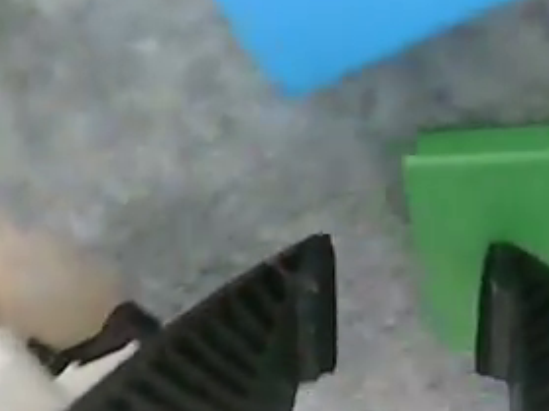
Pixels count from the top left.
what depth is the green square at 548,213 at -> Roughly 11.7 cm from the viewpoint.
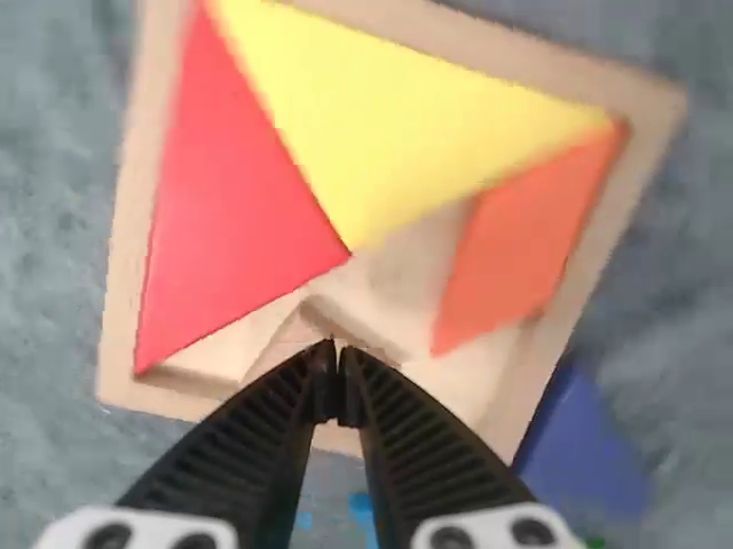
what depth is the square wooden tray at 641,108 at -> Roughly 12.1 cm from the viewpoint.
